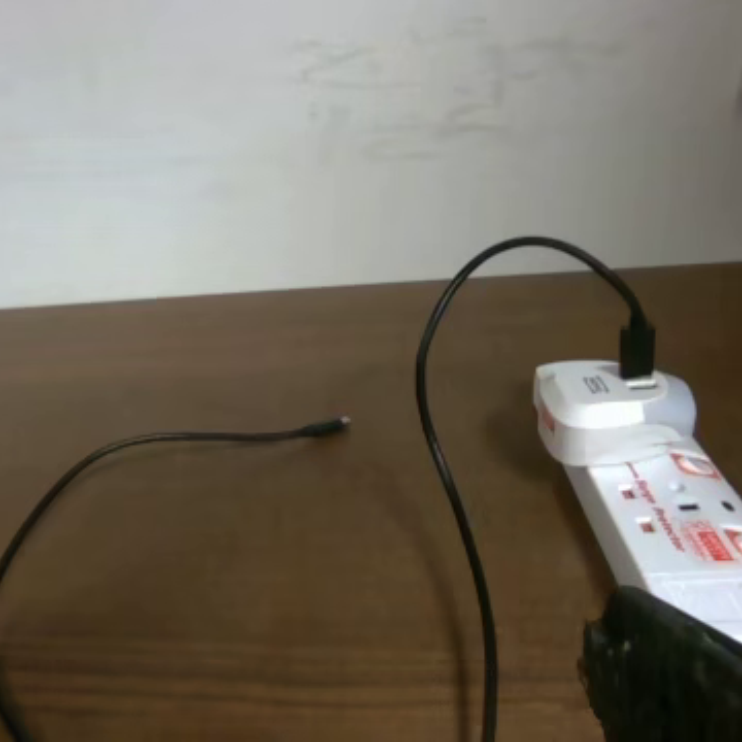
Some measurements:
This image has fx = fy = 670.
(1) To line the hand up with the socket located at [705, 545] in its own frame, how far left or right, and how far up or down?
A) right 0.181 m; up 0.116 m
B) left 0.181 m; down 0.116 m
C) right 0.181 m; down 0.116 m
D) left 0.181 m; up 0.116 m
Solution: C
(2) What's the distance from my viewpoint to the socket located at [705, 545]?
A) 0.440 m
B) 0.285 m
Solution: B
